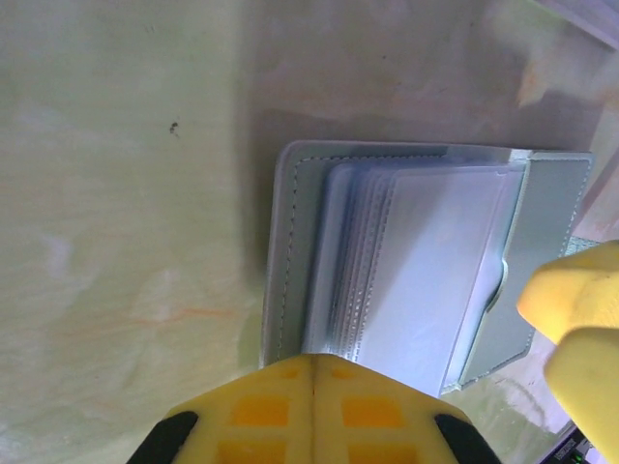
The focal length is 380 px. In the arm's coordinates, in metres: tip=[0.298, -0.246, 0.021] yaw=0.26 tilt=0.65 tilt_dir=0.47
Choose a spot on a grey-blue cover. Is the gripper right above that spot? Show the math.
Grey-blue cover: pixel (291, 251)
Going straight down, the gripper lands at: (313, 350)
Offset right in the image ≈ -0.005 m
Offset up in the image ≈ 0.028 m
Image right, in the arm's axes = (cos(yaw), sin(yaw)) = (cos(0.26), sin(0.26)) = (0.966, 0.257)
Image up, in the arm's axes = (-sin(yaw), cos(yaw)) = (-0.257, 0.966)
Move = offset right * image right + offset up * image up = -0.005 * (0.966, 0.257) + 0.028 * (-0.257, 0.966) = (-0.012, 0.026) m
New position = tip + move = (0.298, -0.246) + (-0.012, 0.026) = (0.286, -0.220) m
Length of the move = sqrt((-0.012)^2 + 0.026^2) = 0.029 m
Lined up (within 0.02 m)? 0.029 >= 0.02, so no
